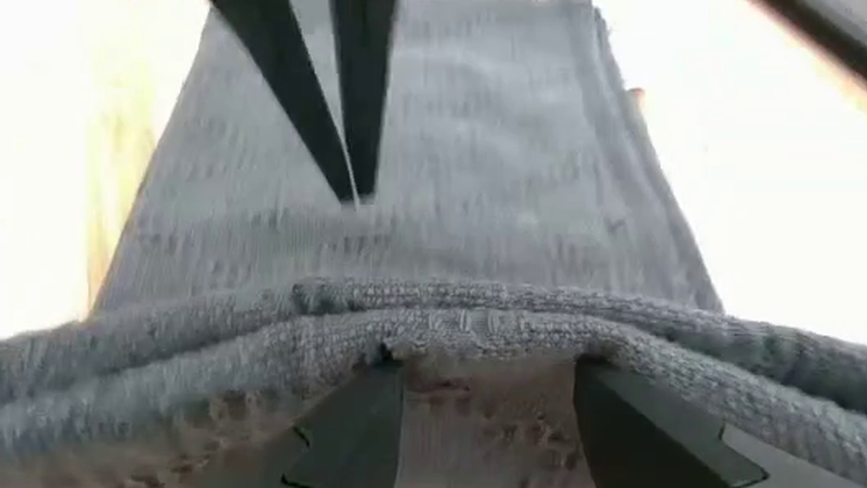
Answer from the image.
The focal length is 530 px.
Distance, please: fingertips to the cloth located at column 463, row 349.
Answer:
1.0 centimetres.
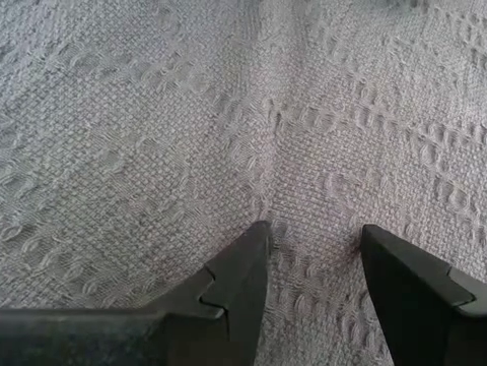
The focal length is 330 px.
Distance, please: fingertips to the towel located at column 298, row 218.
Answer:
1.0 centimetres.
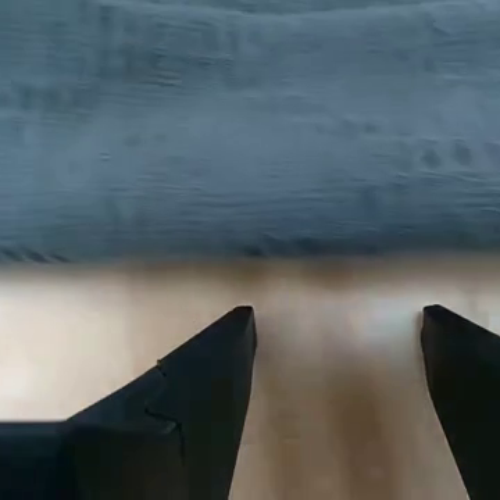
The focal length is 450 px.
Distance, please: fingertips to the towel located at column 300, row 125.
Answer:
5.3 centimetres.
